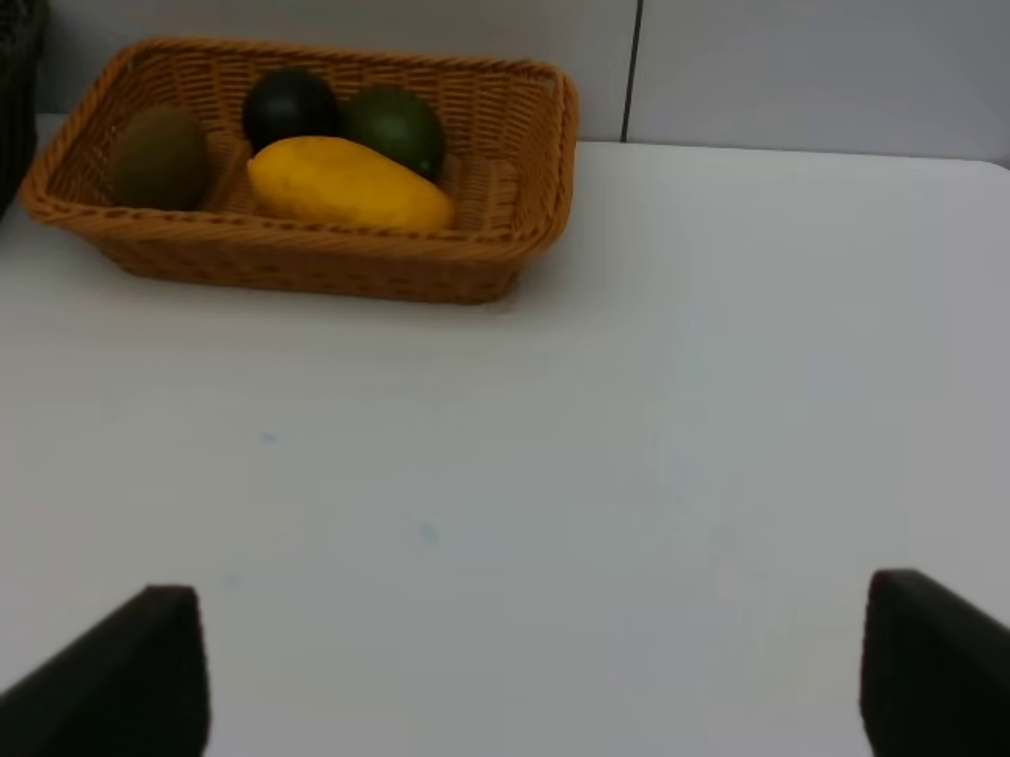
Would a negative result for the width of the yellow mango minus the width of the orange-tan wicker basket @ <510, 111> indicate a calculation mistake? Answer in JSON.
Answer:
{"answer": "no"}
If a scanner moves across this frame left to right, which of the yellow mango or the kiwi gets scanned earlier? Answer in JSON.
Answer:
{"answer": "the kiwi"}
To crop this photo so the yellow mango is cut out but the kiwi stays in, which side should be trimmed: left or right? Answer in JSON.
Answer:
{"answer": "right"}
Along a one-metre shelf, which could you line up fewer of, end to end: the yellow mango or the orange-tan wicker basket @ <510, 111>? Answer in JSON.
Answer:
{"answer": "the orange-tan wicker basket"}
